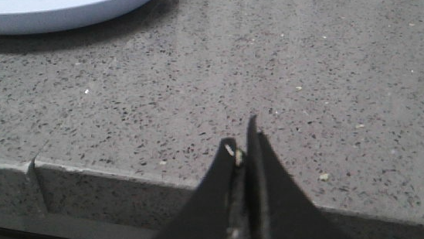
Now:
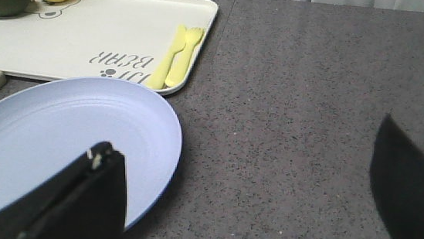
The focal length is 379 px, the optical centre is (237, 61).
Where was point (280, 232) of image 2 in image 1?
[282, 35]
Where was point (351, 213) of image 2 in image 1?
[358, 28]
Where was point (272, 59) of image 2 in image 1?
out of view
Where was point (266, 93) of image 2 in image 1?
out of view
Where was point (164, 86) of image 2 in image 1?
out of view
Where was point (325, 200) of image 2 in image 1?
[329, 20]
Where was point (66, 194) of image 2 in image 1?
on the gripper
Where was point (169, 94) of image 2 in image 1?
out of view
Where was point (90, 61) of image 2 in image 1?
out of view
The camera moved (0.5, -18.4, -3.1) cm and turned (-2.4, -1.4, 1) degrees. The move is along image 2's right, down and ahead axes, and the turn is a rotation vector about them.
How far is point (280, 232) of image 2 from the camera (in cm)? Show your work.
In image 1: (282, 35)
Lens distortion: small
With the camera's turn undone = (282, 35) rotated by (2.4, 1.4, -1) degrees = (291, 18)
Disparity in y = 18 − 232 = -214 px
Pixels from centre = 18 − 61 = -43 px
Depth = (focal length × move down − pixels from centre × move ahead) ÷ disparity = (379 × (-18.4) − (-43) × (-3.1)) ÷ (-214) = (-6973.6 − 133.3) ÷ (-214) = -7106.9 ÷ (-214) = 33.2 cm
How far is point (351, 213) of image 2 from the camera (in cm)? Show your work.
In image 1: (358, 28)
Lens distortion: small
With the camera's turn undone = (358, 28) rotated by (2.4, 1.4, -1) degrees = (368, 9)
Disparity in y = 9 − 213 = -204 px
Pixels from centre = 9 − 61 = -52 px
Depth = (focal length × move down − pixels from centre × move ahead) ÷ disparity = (379 × (-18.4) − (-52) × (-3.1)) ÷ (-204) = (-6973.6 − 161.2) ÷ (-204) = -7134.8 ÷ (-204) = 35.0 cm
